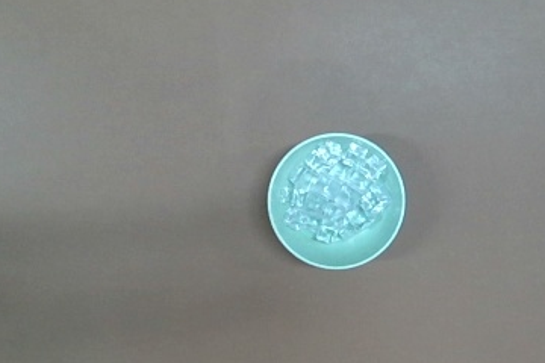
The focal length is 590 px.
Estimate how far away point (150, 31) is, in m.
0.594
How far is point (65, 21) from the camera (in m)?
0.592
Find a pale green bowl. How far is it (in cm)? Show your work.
Location: (282, 230)
Edge pixels: (267, 201), (406, 201)
Size in pixels = 406 − 267 = 139 px
True size ≈ 13.8 cm
Distance from the camera = focal length × true size ÷ size in pixels = 590 × 13.8 ÷ 139 = 58.6 cm
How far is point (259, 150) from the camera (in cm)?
61.7
